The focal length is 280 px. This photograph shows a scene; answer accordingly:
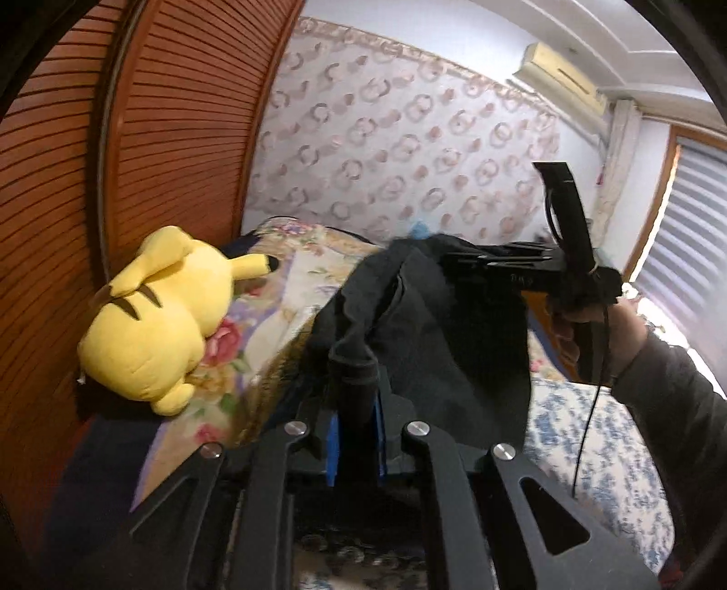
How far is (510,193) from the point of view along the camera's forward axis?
184.4cm

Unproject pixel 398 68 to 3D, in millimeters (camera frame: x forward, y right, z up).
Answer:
(1413, 264, 1614)

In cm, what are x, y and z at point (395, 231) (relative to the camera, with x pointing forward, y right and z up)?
(206.8, 26.9, 53.7)

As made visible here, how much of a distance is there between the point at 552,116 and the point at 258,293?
2.447 metres

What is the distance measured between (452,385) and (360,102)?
6.545ft

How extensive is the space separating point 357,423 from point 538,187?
95.44 inches

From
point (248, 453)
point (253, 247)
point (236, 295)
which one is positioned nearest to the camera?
point (248, 453)

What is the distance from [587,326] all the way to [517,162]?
6.963 ft

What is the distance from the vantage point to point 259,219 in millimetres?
2007

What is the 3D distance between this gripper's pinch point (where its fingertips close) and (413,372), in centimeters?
3.6

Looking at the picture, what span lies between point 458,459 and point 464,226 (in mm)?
2202

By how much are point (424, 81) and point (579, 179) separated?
1567 millimetres

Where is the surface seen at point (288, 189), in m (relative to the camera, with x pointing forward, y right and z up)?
(1.892, -0.532, 0.827)

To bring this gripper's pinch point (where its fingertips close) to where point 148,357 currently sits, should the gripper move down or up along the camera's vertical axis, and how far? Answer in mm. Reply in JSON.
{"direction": "down", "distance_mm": 50}

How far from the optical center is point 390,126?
1657 mm

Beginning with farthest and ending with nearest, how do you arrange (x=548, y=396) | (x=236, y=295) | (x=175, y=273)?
1. (x=236, y=295)
2. (x=175, y=273)
3. (x=548, y=396)

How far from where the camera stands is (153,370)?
0.334 meters

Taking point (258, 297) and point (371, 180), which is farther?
point (371, 180)

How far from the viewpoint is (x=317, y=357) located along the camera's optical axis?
143mm

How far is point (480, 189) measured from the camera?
6.131ft

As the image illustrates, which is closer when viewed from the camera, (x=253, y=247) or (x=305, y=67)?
(x=253, y=247)

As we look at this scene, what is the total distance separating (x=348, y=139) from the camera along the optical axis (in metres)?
1.705

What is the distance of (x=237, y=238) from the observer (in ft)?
3.596

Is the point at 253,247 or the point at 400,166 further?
the point at 400,166

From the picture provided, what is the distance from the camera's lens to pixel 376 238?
6.870ft

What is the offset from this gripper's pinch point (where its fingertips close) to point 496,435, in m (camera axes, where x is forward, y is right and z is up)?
(0.015, 0.085, -0.050)

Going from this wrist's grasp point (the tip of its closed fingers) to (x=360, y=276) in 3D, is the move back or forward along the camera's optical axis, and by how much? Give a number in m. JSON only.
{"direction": "forward", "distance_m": 0.083}
